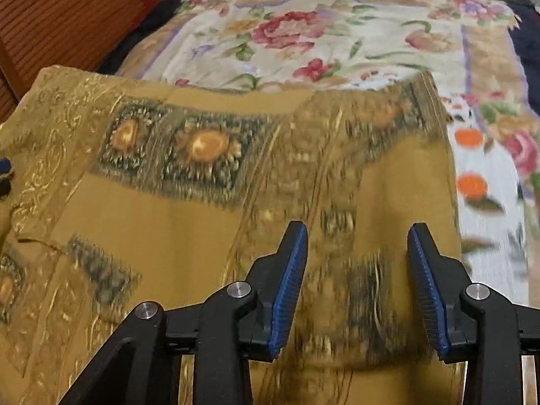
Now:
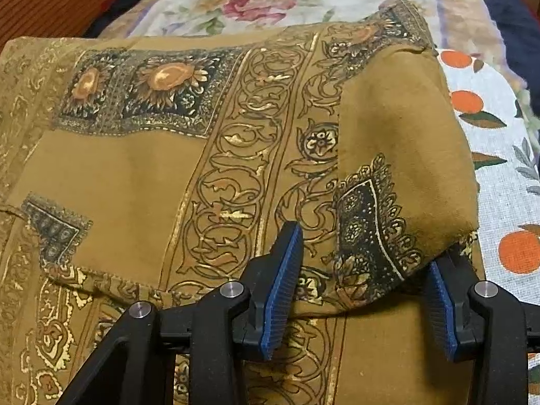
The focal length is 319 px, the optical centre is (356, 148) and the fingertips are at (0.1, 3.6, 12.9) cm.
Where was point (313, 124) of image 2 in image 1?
[335, 207]
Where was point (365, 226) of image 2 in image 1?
[369, 307]
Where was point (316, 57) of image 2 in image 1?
[340, 137]
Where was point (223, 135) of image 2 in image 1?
[257, 210]
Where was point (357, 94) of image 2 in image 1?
[374, 182]
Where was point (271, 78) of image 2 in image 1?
[299, 156]
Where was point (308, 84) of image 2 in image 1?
[332, 167]
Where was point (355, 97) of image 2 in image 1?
[372, 185]
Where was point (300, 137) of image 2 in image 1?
[323, 218]
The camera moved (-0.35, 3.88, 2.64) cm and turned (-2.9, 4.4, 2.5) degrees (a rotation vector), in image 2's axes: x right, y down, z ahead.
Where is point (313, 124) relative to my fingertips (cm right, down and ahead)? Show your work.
Same point in image 1: (335, 207)
Lens distortion: small
Without the rotation = (335, 207) rotated by (2.9, -4.4, -2.5) degrees = (313, 192)
Disparity in y = 192 - 124 = 68 px
Pixels from centre = 192 - 148 = 44 px
Depth = (focal length × move down - pixels from centre × move ahead) / disparity = (319 × 3.88 - 44 × 2.64) / 68 = (1237.72 - 116.16) / 68 = 1121.56 / 68 = 16.5 cm
Right of the camera = (x - centre x) × depth / focal length = (313 - 356) × 16.5 / 319 = -2.2 cm
Down from the camera = (y - centre y) × depth / focal length = (124 - 148) × 16.5 / 319 = -1.2 cm
From the fingertips = (right, down, depth) - fingertips = (-2.2, -1.2, 16.5) - (0.1, 3.6, 12.9) = (-2.3, -4.8, 3.6) cm
Between the fingers? no
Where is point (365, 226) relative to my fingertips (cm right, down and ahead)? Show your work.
Same point in image 1: (369, 307)
Lens distortion: too large to triangulate
Depth by eye ≈ 10.8 cm
Right of the camera = (x - centre x) × depth / focal length = (365 - 356) × 10.8 / 319 = 0.3 cm
Down from the camera = (y - centre y) × depth / focal length = (226 - 148) × 10.8 / 319 = 2.6 cm
From the fingertips = (right, down, depth) - fingertips = (0.3, 2.6, 10.8) - (0.1, 3.6, 12.9) = (0.2, -1.0, -2.1) cm
Between the fingers? maybe
